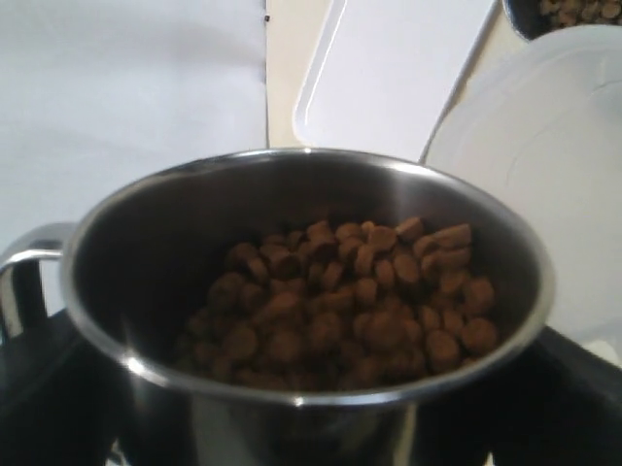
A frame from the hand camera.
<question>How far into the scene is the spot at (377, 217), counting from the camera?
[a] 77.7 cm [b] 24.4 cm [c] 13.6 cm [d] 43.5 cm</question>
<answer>[c]</answer>
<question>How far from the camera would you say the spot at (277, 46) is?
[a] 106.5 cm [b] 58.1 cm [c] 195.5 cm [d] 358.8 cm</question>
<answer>[b]</answer>
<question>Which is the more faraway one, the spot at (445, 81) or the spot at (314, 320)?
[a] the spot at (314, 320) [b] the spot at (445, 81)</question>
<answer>[b]</answer>
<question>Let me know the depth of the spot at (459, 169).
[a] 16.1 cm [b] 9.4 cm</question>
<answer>[a]</answer>
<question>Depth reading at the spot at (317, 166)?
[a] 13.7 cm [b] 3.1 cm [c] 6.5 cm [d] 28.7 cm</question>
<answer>[a]</answer>
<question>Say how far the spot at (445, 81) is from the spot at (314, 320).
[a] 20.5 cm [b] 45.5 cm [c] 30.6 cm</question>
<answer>[c]</answer>
